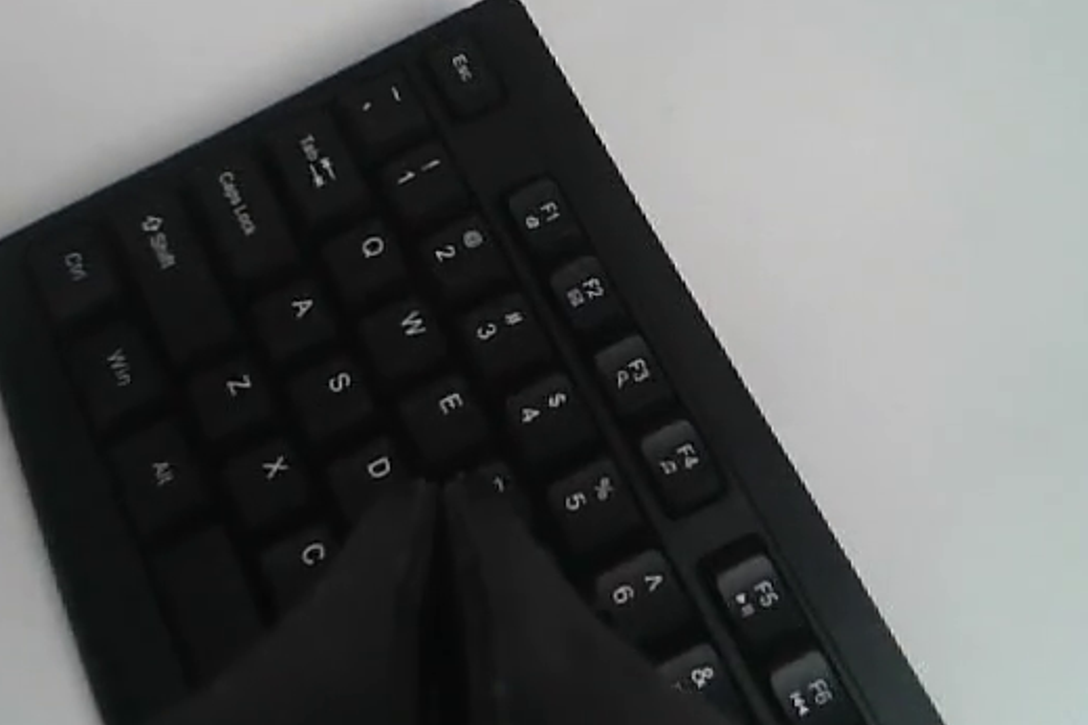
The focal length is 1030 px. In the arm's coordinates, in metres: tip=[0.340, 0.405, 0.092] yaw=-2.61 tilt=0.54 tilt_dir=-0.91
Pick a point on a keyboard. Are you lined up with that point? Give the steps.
Keyboard: at (405, 275)
Going straight down, the gripper lands at: (456, 560)
Error right in the picture ~ -0.010 m
Error up in the picture ~ 0.059 m
Picture right, in the arm's axes = (cos(yaw), sin(yaw)) = (cos(-2.61), sin(-2.61)) = (-0.862, -0.507)
Picture up, in the arm's axes = (-sin(yaw), cos(yaw)) = (0.507, -0.862)
Move = error right * picture right + error up * picture up = -0.010 * (-0.862, -0.507) + 0.059 * (0.507, -0.862) = (0.039, -0.046) m
Target = tip + move = (0.340, 0.405) + (0.039, -0.046) = (0.379, 0.359) m
Length of the move = sqrt(0.039**2 + (-0.046)**2) = 0.060 m
Lined up (within 0.02 m)? 0.060 >= 0.02, so no
